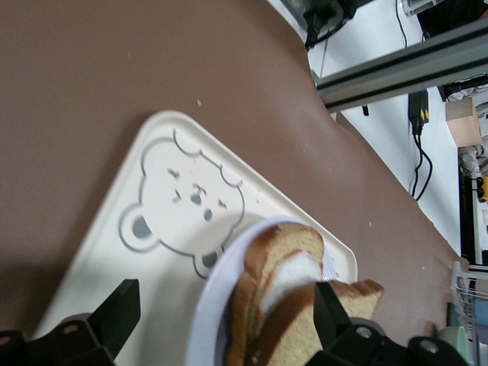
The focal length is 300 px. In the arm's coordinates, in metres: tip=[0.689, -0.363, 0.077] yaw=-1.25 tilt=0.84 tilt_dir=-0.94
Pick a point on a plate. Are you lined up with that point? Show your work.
Plate: at (207, 339)
Going straight down, the gripper lands at: (153, 281)
Error right in the picture ≈ 0.036 m
Error up in the picture ≈ -0.046 m
Picture right, in the arm's axes = (cos(yaw), sin(yaw)) = (cos(-1.25), sin(-1.25)) = (0.315, -0.949)
Picture up, in the arm's axes = (-sin(yaw), cos(yaw)) = (0.949, 0.315)
Move = error right × picture right + error up × picture up = 0.036 × (0.315, -0.949) + (-0.046) × (0.949, 0.315) = (-0.032, -0.049) m
Target = tip + move = (0.689, -0.363) + (-0.032, -0.049) = (0.657, -0.412) m
Distance to move = √((-0.032)² + (-0.049)²) = 0.059 m
Lined up (within 0.02 m)? 0.059 ≥ 0.02, so no
